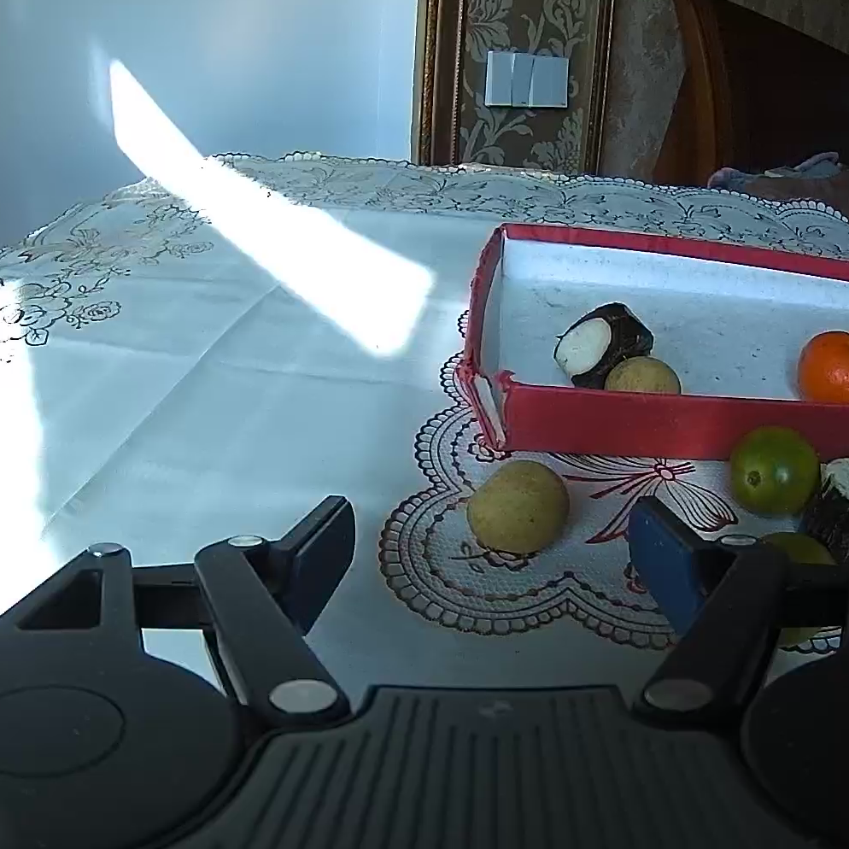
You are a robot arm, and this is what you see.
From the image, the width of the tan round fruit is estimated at 1.2 inches.
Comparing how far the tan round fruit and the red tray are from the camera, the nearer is the tan round fruit.
